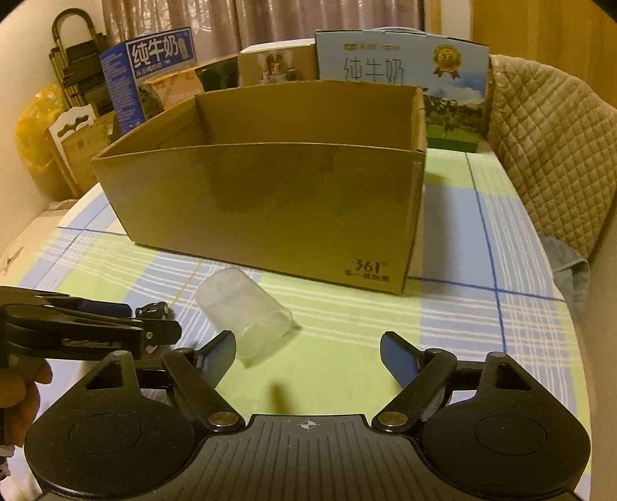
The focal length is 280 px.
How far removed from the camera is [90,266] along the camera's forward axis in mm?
308

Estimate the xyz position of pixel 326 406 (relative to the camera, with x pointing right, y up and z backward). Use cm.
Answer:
(1.2, -9.3, -17.7)

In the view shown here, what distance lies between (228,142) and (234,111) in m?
0.057

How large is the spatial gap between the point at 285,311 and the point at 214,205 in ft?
0.338

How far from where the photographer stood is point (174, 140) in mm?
354

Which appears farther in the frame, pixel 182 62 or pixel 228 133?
pixel 182 62

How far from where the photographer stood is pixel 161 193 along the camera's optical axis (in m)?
0.235

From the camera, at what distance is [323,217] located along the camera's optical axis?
0.198 metres

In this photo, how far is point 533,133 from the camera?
394 mm

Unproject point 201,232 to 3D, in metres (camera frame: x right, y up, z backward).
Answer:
(-0.101, 0.033, -0.259)

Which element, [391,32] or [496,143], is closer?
[391,32]

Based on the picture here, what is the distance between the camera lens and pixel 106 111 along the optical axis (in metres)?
1.283

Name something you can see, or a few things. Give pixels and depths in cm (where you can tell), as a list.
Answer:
- chair cover (548, 154)
- plastic cup (247, 314): 20.7 cm

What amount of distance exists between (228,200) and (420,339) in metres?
0.183

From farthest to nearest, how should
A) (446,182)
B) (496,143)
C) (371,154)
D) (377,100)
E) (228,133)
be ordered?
1. (496,143)
2. (228,133)
3. (446,182)
4. (377,100)
5. (371,154)

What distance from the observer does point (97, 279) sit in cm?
28.8

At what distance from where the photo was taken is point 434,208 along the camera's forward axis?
0.314 m

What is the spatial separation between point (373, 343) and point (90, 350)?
18.9 centimetres
